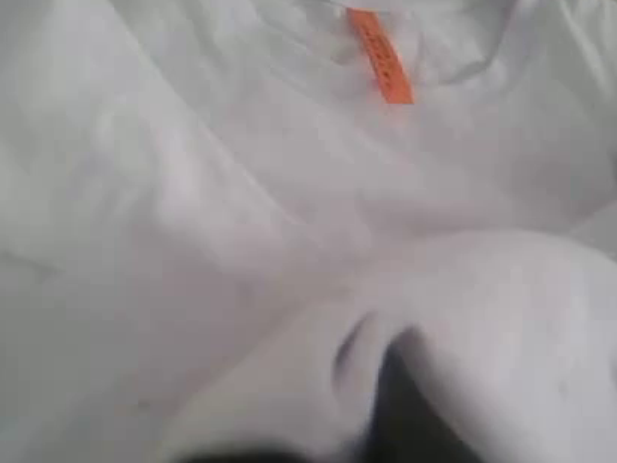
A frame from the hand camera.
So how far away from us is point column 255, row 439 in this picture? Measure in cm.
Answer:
8
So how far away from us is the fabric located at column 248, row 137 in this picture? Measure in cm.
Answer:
29
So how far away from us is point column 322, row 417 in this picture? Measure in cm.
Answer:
9
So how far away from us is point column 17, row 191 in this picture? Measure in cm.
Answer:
23
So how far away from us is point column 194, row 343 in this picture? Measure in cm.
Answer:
23
